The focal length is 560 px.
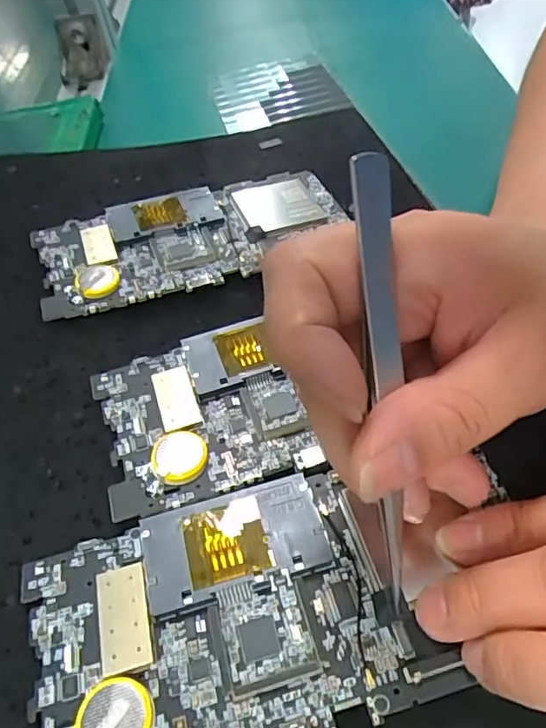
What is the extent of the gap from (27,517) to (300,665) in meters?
0.11

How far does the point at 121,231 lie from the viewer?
0.28m

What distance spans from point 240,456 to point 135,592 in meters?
0.06

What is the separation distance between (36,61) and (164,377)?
3.476 ft

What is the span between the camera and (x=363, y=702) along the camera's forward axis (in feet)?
0.49

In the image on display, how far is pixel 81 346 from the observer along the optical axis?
0.25 meters

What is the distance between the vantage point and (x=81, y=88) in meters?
0.47

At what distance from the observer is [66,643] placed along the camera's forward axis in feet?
0.54

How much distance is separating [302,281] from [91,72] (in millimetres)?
427

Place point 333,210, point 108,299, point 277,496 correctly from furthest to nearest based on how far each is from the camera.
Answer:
point 333,210
point 108,299
point 277,496

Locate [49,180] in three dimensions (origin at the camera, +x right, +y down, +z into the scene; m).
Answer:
(-0.130, -0.107, 0.324)

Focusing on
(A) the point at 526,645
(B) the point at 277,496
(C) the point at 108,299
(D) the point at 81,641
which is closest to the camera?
(A) the point at 526,645

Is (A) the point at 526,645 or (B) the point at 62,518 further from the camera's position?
(B) the point at 62,518

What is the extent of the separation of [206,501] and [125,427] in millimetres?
47

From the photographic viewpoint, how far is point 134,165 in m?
0.34

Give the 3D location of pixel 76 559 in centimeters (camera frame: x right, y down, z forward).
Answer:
(-6.4, 6.4, 18.1)

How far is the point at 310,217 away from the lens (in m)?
0.29

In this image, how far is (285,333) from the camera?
0.427 feet

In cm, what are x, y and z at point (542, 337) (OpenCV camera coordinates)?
(7.0, -0.7, 14.5)

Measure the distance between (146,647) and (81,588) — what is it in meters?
0.03

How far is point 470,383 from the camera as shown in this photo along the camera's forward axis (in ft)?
0.46

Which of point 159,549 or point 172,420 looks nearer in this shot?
point 159,549
